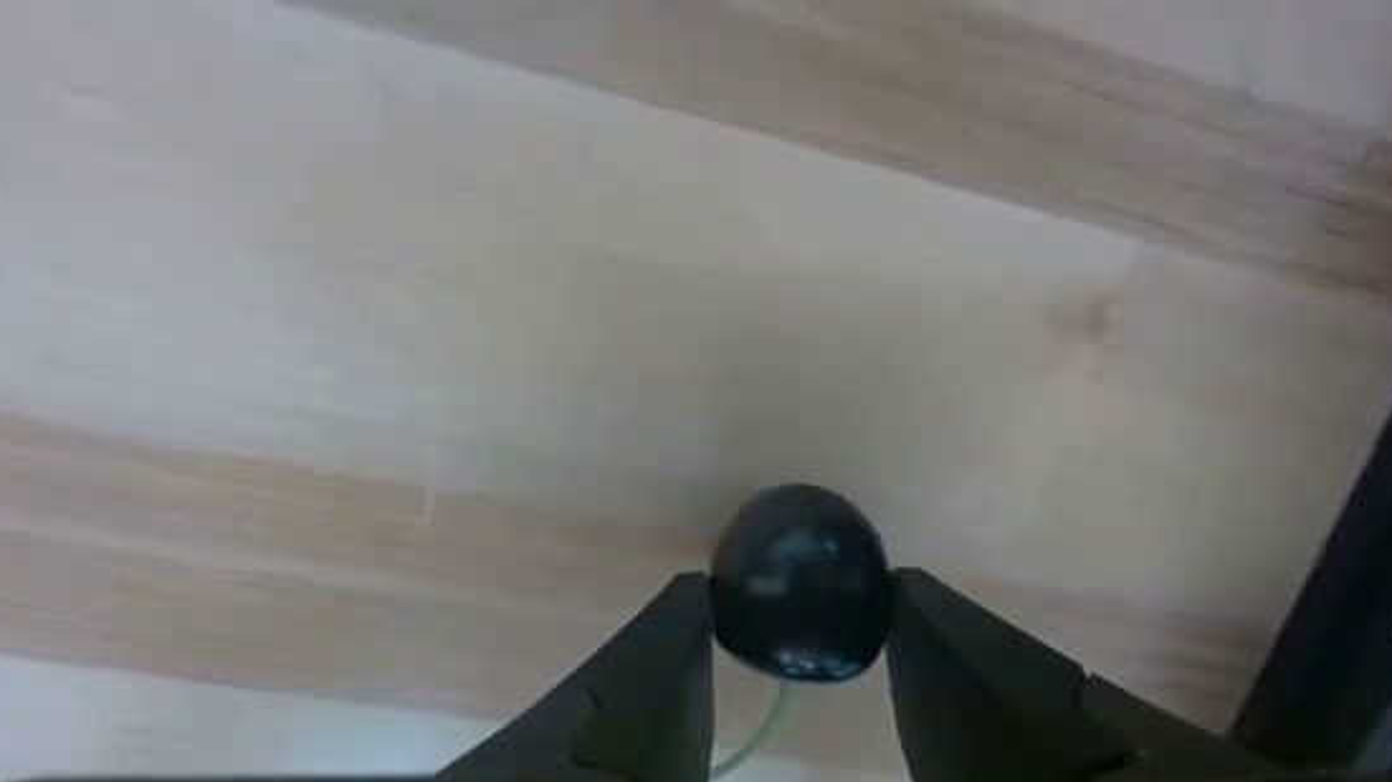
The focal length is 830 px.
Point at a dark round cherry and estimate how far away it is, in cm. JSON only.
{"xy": [801, 583], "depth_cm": 10.0}
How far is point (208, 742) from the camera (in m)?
0.119
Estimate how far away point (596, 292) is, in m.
0.104
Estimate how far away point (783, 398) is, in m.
0.112
